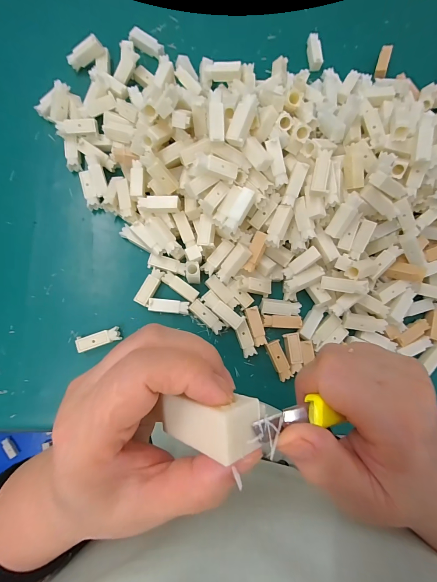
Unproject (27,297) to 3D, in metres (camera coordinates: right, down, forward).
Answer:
(-0.295, 0.010, 0.440)

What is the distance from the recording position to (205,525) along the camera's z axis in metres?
0.152

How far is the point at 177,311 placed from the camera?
441 millimetres

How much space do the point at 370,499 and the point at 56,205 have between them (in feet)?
1.767

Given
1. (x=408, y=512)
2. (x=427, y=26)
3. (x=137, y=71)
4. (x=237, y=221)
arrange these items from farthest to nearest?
(x=427, y=26) → (x=137, y=71) → (x=237, y=221) → (x=408, y=512)

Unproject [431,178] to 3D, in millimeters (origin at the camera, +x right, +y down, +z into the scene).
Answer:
(329, -174, 440)

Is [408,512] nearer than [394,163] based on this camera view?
Yes

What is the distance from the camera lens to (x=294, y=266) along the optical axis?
1.450ft

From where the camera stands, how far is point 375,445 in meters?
0.128

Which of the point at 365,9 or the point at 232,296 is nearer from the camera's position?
the point at 232,296

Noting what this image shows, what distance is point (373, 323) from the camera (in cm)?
44.2

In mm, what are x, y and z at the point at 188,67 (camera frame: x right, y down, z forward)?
(-51, -389, 496)

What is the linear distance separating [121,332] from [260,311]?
223mm

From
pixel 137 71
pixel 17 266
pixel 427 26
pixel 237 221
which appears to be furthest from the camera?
pixel 427 26

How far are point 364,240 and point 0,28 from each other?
0.746 meters

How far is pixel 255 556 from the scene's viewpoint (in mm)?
142

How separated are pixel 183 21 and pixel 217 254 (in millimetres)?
466

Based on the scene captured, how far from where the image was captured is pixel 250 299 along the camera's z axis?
1.488 feet

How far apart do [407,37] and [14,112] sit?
74.0 cm

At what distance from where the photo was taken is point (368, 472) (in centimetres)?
13.1

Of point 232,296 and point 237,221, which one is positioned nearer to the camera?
point 237,221

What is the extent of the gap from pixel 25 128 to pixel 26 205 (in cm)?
13.5

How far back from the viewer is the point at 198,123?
41.7 centimetres
